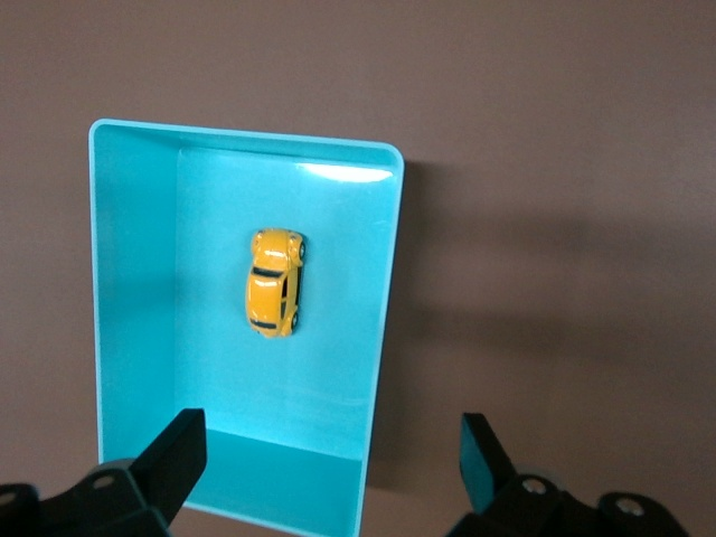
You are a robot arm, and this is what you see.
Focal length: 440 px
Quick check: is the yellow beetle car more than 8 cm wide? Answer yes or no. no
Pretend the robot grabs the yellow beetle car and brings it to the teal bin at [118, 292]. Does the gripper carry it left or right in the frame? left
